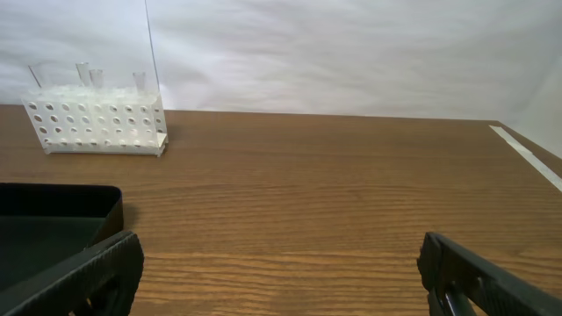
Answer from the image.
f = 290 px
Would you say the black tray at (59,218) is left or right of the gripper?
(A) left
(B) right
(A) left
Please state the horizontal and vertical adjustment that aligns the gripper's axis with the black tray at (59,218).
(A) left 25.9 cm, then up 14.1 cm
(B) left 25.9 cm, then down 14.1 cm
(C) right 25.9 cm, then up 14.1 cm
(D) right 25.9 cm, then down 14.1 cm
(B) left 25.9 cm, then down 14.1 cm
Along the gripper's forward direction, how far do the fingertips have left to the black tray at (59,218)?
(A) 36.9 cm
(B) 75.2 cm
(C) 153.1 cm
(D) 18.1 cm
(D) 18.1 cm
